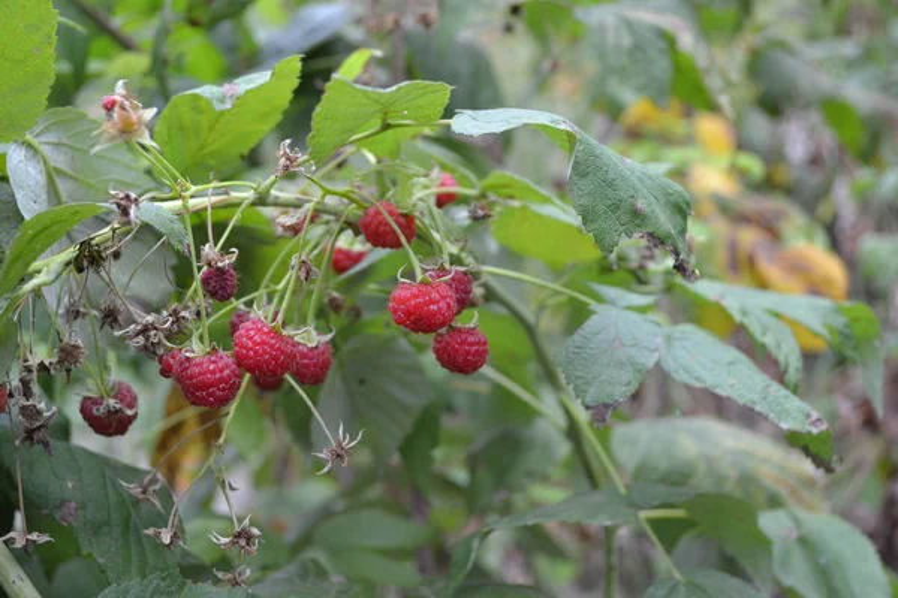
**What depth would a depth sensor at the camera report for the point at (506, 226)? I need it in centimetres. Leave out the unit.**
47.7

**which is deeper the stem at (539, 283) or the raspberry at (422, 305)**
stem

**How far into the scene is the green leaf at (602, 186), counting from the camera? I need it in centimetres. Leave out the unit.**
36.9

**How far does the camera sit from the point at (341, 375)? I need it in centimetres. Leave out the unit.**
47.0

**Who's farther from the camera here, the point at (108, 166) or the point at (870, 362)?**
point at (870, 362)

